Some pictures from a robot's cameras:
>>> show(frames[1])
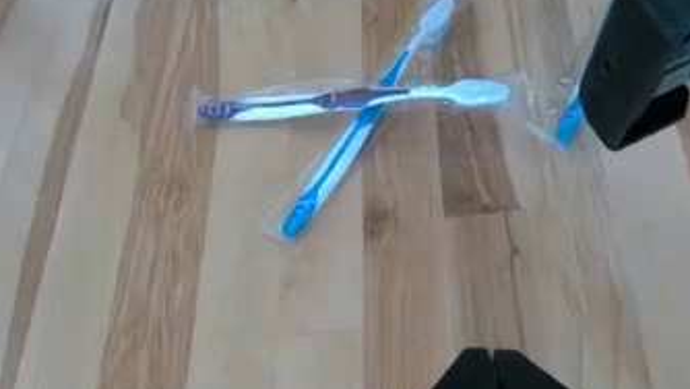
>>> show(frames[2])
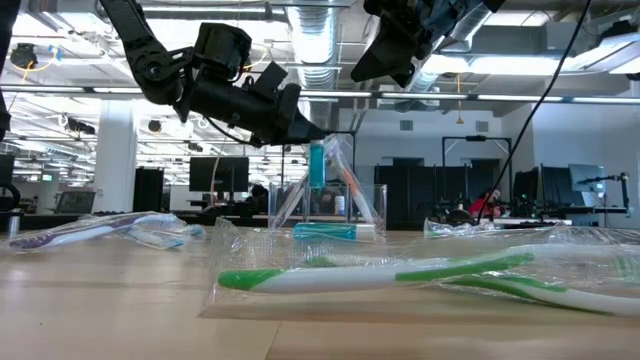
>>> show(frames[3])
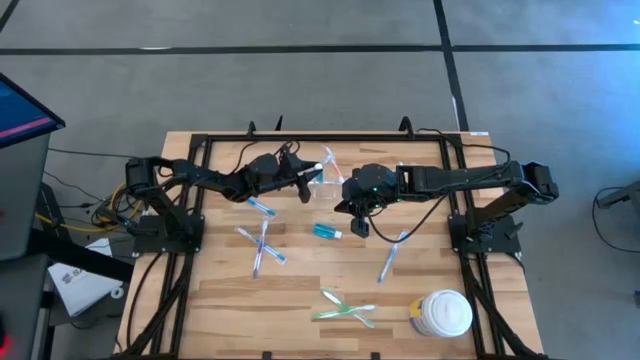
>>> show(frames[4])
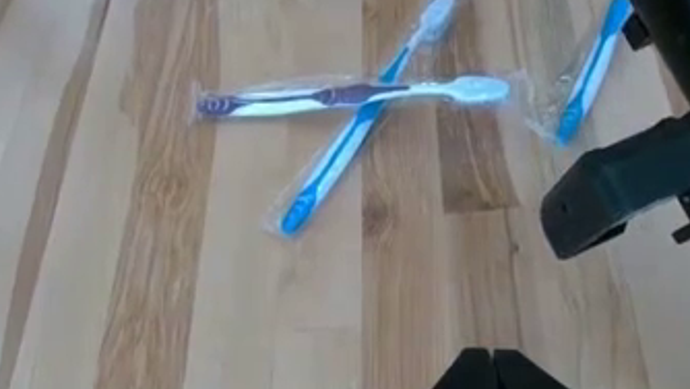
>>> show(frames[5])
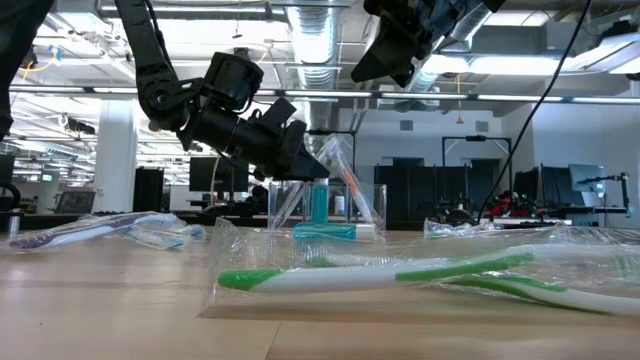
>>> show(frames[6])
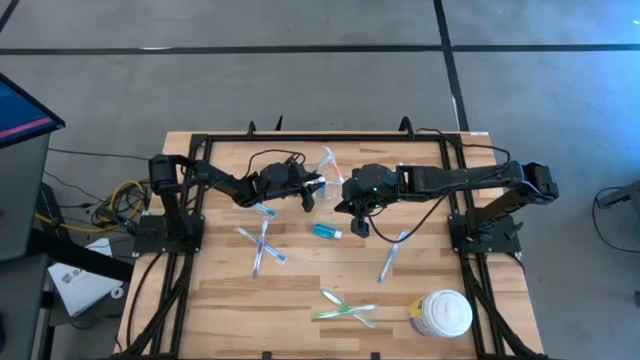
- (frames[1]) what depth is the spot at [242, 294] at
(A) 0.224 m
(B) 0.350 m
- (B)
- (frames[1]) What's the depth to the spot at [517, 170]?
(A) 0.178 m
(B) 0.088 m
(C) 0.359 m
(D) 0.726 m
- (C)
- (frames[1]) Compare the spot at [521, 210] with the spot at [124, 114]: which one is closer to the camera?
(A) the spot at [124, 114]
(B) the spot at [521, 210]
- (B)
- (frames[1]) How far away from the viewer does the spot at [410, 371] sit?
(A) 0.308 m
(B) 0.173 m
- (A)
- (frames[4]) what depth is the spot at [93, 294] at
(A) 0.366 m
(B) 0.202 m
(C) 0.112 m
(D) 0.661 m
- (A)
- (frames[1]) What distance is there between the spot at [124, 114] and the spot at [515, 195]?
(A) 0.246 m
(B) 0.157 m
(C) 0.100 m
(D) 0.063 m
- (A)
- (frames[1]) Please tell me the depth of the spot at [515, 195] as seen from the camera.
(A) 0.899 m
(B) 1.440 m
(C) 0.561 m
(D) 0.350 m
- (D)
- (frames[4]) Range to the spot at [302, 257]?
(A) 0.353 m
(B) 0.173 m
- (A)
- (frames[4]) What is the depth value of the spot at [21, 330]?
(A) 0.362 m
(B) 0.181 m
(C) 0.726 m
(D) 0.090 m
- (A)
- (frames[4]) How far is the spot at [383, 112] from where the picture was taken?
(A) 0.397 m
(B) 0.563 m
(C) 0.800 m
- (A)
